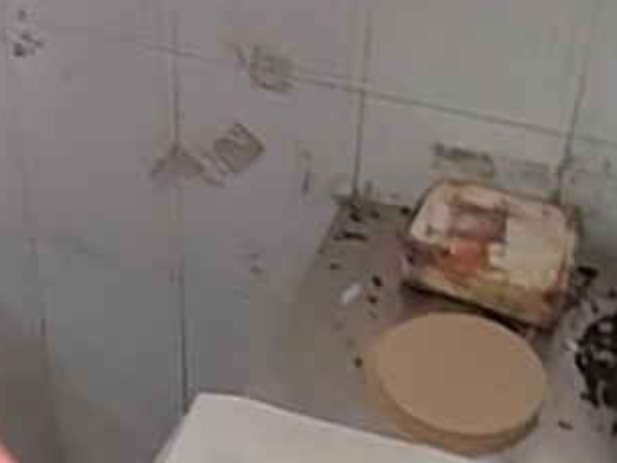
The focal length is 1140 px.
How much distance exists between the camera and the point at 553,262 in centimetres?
97.4

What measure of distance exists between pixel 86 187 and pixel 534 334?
52.4 centimetres

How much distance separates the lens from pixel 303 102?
3.578ft

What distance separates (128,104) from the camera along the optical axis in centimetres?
116.2

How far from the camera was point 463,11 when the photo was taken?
988 mm

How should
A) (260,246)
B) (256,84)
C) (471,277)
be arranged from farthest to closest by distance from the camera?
1. (260,246)
2. (256,84)
3. (471,277)

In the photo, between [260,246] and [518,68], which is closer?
[518,68]

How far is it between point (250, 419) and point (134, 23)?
0.420 meters

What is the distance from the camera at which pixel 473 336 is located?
37.86 inches

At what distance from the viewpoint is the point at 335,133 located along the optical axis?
1097mm

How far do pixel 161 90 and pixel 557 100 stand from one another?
389mm

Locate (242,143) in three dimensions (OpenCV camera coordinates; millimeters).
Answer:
(-66, -89, 1142)

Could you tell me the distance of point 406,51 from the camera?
3.354 ft

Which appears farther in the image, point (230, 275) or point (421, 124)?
point (230, 275)

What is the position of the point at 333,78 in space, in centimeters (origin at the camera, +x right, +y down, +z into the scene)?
(2.3, -14.3, 106.3)

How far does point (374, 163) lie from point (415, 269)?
140 millimetres

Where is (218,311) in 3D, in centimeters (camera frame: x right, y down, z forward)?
(-10.0, 8.9, 126.2)

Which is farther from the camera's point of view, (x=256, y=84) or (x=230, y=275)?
(x=230, y=275)

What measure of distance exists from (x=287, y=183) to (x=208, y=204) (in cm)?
10.0

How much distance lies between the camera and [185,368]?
1.293 m

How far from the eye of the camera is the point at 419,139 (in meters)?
1.067

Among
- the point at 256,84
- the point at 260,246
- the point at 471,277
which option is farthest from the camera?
the point at 260,246

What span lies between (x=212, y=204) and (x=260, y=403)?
0.343 metres
